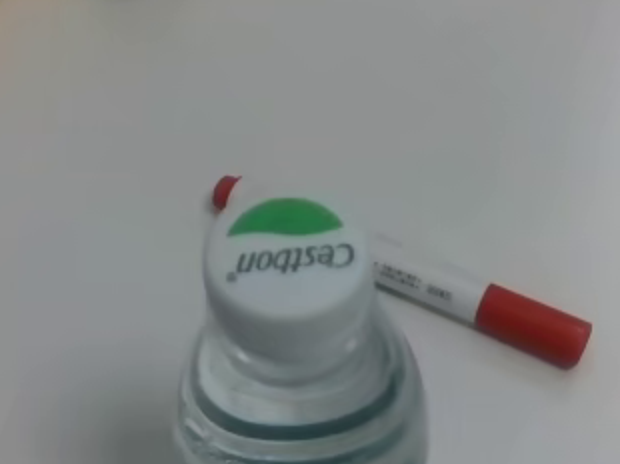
The spot at (573, 293) — depth?
[A] 431mm [B] 1582mm [C] 826mm [D] 225mm
[A] 431mm
What depth would a depth sensor at the camera report for the spot at (545, 39)?
[A] 505mm [B] 852mm [C] 1440mm
[A] 505mm
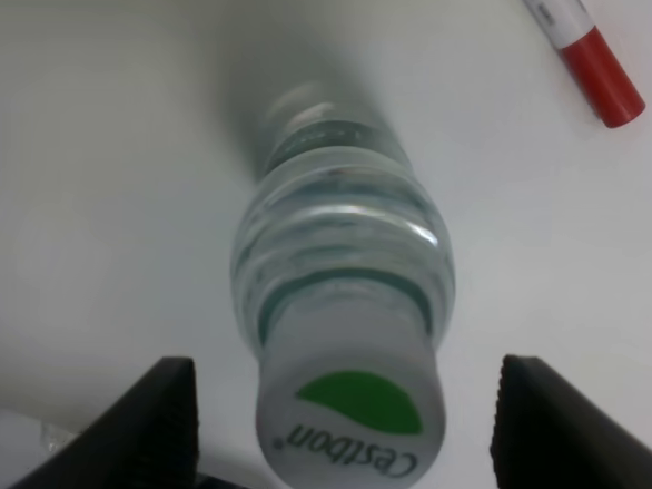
The spot at (483, 211) — depth?
[A] 96mm [B] 165mm [C] 486mm [D] 283mm
[D] 283mm
What depth would a depth sensor at the camera report for the spot at (636, 285)?
[A] 295mm [B] 116mm [C] 185mm [D] 72mm
[A] 295mm
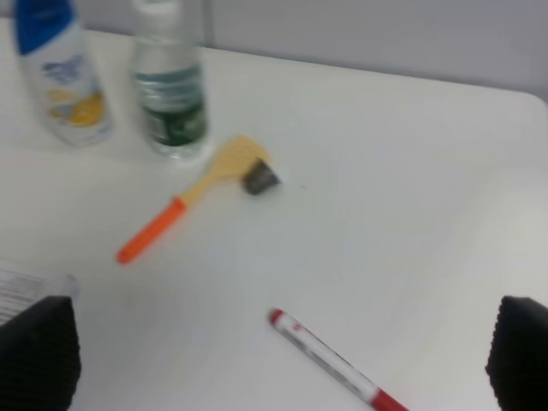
The spot at (107, 147) — depth?
[A] 258mm [B] 532mm
[B] 532mm
What depth would a depth sensor at the camera report for the spot at (391, 70)?
[A] 406mm [B] 595mm
[B] 595mm
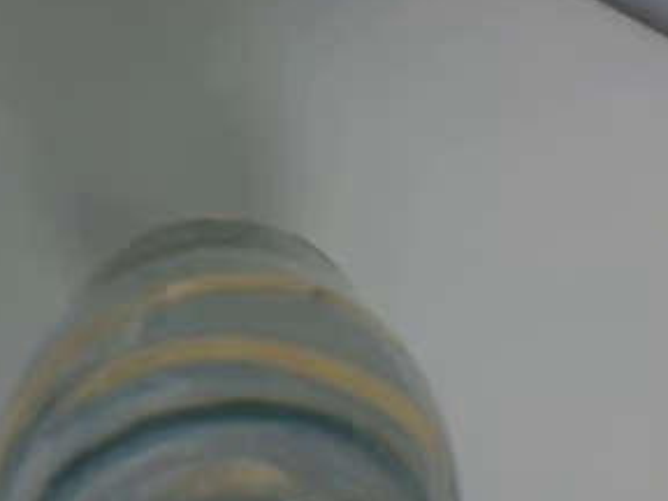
The spot at (451, 54) — depth?
[A] 361mm [B] 744mm
[A] 361mm
What depth would a depth sensor at the camera report for the spot at (107, 205)?
[A] 590mm [B] 206mm [C] 122mm [D] 349mm
[D] 349mm
